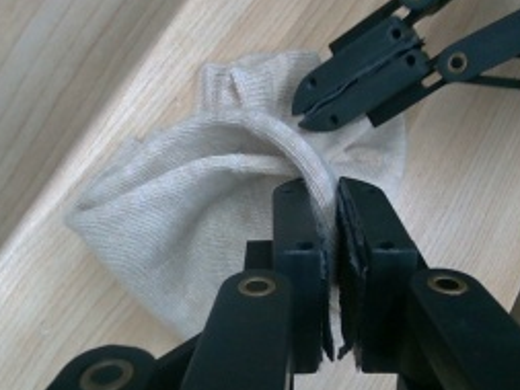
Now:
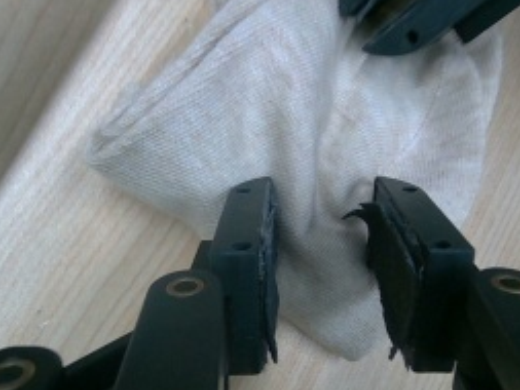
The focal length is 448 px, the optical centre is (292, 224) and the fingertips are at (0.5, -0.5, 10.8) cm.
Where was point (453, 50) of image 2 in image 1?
[366, 131]
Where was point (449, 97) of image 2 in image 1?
[370, 160]
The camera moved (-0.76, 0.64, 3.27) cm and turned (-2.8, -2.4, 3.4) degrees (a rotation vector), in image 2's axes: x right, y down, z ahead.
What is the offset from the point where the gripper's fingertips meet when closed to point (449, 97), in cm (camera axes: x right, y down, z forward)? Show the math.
Match in image 1: (370, 160)
Lens distortion: small
Without the rotation = (370, 160) rotated by (2.8, 2.4, -3.4) degrees = (386, 132)
Disparity in x = 386 - 449 = -63 px
Pixels from centre = 386 - 292 = 94 px
Depth = (focal length * move right - pixels from centre * move ahead) / disparity = (448 * (-0.76) - 94 * 3.27) / (-63) = (-340.48 - 307.38) / (-63) = -647.86 / (-63) = 10.3 cm
Right of the camera = (x - centre x) * depth / focal length = (449 - 292) * 10.3 / 448 = 3.6 cm
Down from the camera = (y - centre y) * depth / focal length = (97 - 224) * 10.3 / 448 = -2.9 cm
From the fingertips = (right, down, depth) - fingertips = (3.6, -2.9, 10.3) - (0.5, -0.5, 10.8) = (3.1, -2.4, -0.5) cm
Between the fingers? no
